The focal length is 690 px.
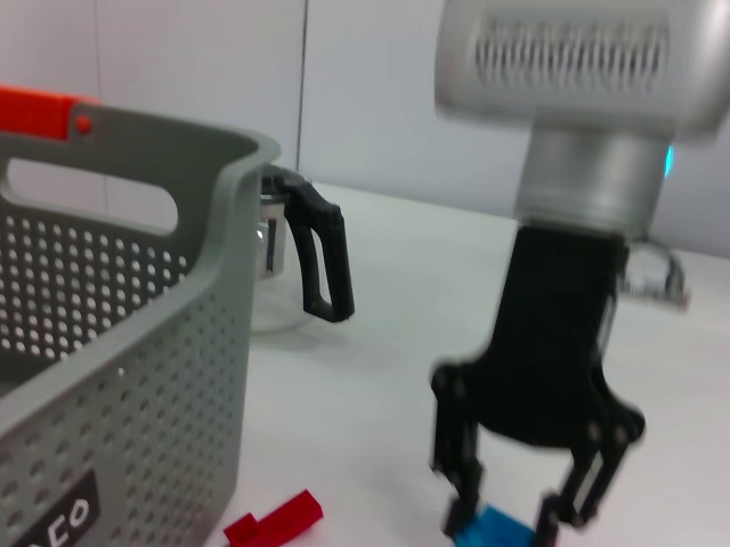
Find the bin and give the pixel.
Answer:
(114,341)

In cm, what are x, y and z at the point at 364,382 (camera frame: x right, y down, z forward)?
(0.5, 7.5, 49.9)

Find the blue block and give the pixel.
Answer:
[484,533]

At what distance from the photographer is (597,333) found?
0.941 feet

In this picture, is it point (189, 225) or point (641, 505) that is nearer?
point (189, 225)

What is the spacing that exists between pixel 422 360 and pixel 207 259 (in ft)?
0.982

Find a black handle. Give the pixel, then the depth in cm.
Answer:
(308, 268), 53.2 cm

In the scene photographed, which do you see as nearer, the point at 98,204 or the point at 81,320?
the point at 81,320

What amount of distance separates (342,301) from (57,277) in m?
0.201

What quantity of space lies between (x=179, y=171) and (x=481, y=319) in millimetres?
339

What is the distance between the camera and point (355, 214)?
2.748ft

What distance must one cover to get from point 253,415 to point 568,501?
0.213 m

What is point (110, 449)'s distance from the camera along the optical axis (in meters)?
0.231

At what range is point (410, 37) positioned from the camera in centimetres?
83.8

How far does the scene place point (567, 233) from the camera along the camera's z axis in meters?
0.281

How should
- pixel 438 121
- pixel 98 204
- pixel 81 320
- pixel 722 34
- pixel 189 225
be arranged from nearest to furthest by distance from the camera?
pixel 722 34, pixel 189 225, pixel 81 320, pixel 98 204, pixel 438 121

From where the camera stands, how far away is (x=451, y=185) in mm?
896

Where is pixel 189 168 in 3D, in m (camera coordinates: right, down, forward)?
(-0.083, -0.055, 0.347)

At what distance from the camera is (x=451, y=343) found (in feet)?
1.853

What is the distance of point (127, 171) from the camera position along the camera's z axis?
0.362m
